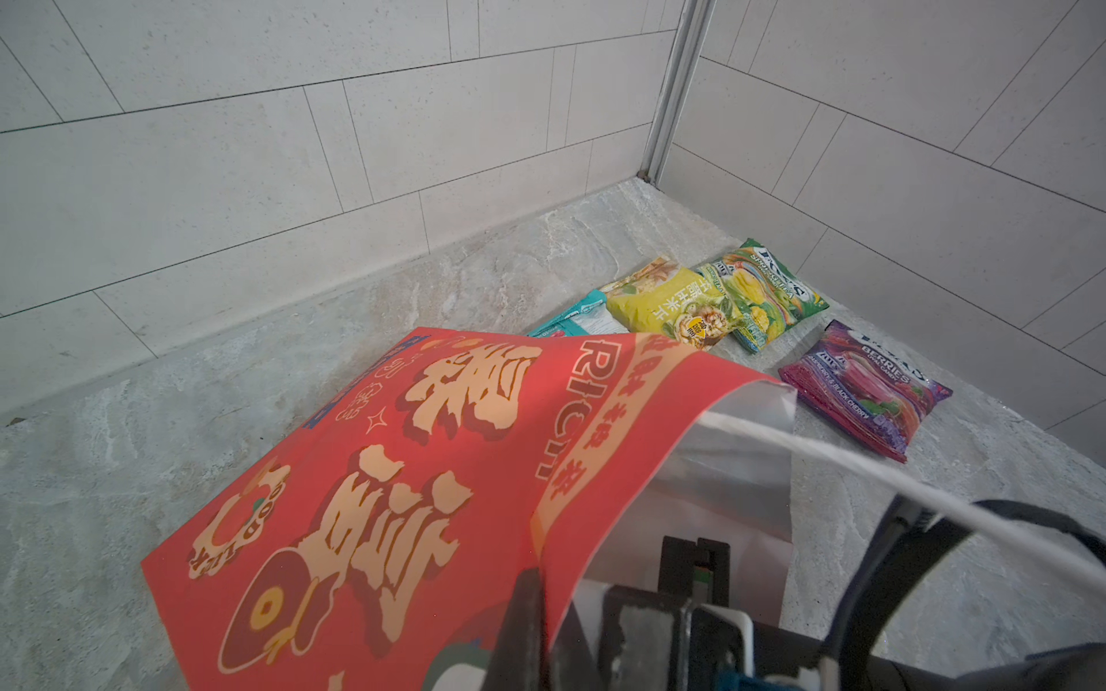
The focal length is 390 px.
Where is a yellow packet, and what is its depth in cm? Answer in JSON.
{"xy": [666, 300], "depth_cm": 46.5}
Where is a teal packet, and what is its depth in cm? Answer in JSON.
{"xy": [585, 320], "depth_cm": 44.8}
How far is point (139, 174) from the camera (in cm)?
33.3
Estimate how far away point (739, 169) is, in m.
0.67
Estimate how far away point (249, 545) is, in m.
0.17
